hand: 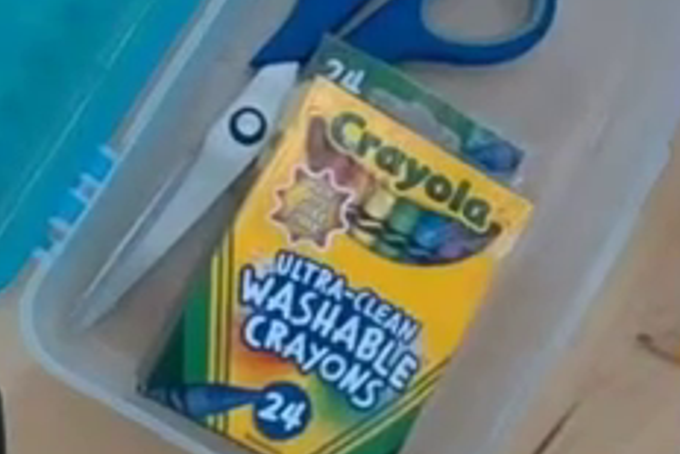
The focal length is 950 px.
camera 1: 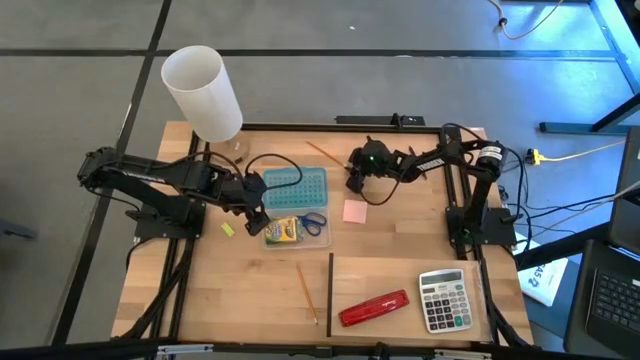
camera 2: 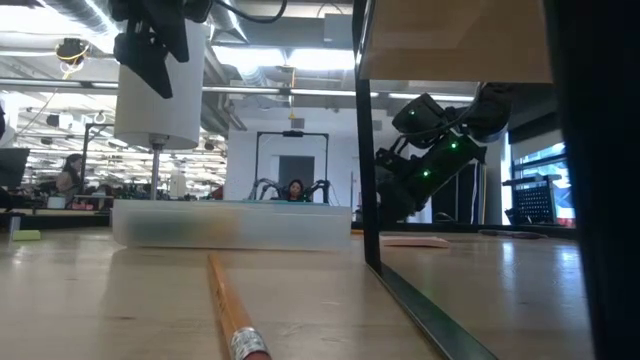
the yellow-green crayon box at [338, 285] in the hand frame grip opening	7 cm
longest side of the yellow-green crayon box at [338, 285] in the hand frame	12 cm
